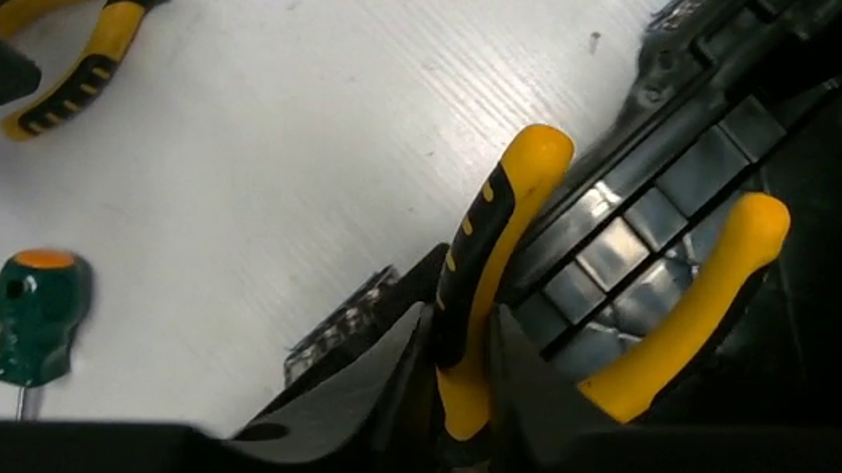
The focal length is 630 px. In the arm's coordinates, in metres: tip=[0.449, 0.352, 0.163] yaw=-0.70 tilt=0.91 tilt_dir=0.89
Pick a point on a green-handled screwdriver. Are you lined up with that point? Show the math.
Green-handled screwdriver: pixel (44, 284)
Spot straight below the gripper: (461, 319)
Error right in the image ≈ -0.188 m
Error up in the image ≈ 0.003 m
Image right, in the arm's axes = (cos(yaw), sin(yaw)) = (cos(-0.70), sin(-0.70)) = (0.765, -0.644)
Image up, in the arm's axes = (-sin(yaw), cos(yaw)) = (0.644, 0.765)
Move = error right × image right + error up × image up = -0.188 × (0.765, -0.644) + 0.003 × (0.644, 0.765) = (-0.142, 0.123) m
New position = tip + move = (0.449, 0.352) + (-0.142, 0.123) = (0.307, 0.475) m
Distance to move = √((-0.142)² + 0.123²) = 0.188 m
Lined up (within 0.02 m)? 0.188 ≥ 0.02, so no
